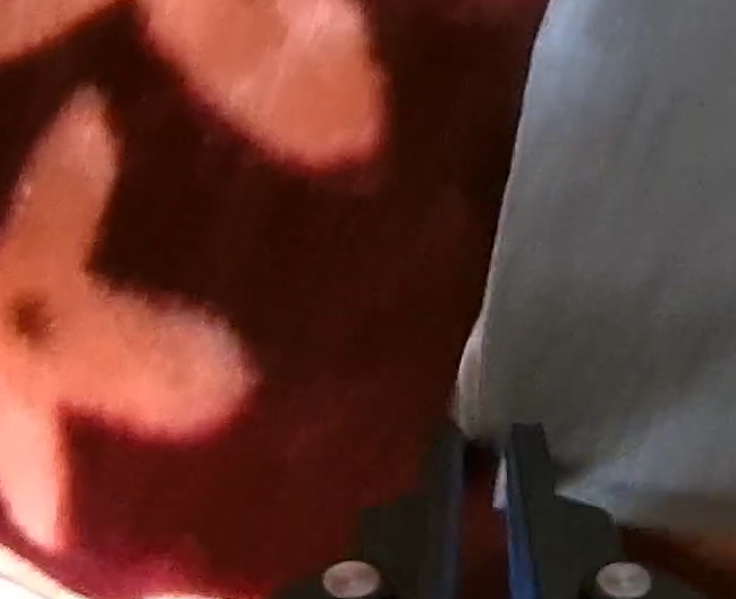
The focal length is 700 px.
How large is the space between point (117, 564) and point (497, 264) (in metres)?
0.107

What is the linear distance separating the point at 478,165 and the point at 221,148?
0.056 metres

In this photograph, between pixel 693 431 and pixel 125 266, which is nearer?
pixel 693 431

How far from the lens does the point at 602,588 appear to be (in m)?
0.075

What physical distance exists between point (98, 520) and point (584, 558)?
10.6cm

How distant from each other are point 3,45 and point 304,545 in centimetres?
14.1

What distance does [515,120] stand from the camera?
0.142 m

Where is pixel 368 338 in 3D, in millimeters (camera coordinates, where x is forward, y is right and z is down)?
(136, 0, 8)

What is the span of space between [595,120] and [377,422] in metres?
0.077

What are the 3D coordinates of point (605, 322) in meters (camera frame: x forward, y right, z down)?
(0.128, 0.046, 0.005)

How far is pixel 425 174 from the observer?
0.464 feet

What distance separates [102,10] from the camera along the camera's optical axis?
6.17 inches

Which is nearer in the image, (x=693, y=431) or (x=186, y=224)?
(x=693, y=431)

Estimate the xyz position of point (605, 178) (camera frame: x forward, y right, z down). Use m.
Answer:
(0.134, 0.048, -0.025)

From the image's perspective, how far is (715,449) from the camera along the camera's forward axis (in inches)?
4.71

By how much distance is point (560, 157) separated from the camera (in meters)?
0.137

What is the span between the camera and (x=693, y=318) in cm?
12.5

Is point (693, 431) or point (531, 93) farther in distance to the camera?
point (531, 93)

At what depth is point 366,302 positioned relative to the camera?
0.137 meters

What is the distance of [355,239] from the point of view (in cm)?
14.0
